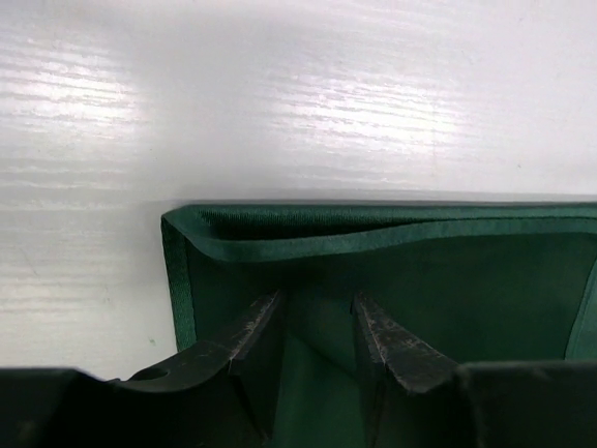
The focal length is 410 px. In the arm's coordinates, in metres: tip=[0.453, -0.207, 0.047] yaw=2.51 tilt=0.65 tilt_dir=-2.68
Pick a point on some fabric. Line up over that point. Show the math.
Fabric: at (488, 281)
Where the gripper would land: (303, 278)
Error right in the picture ≈ 0.096 m
Error up in the picture ≈ -0.016 m
Picture right, in the arm's axes = (cos(yaw), sin(yaw)) = (cos(2.51), sin(2.51)) = (-0.807, 0.590)
Picture up, in the arm's axes = (-sin(yaw), cos(yaw)) = (-0.590, -0.807)
Move = error right * picture right + error up * picture up = 0.096 * (-0.807, 0.590) + (-0.016) * (-0.590, -0.807) = (-0.068, 0.070) m
New position = tip + move = (0.453, -0.207) + (-0.068, 0.070) = (0.385, -0.137) m
Length of the move = sqrt((-0.068)^2 + 0.070^2) = 0.098 m
Lined up before the move (within 0.02 m)? 0.098 >= 0.02, so no
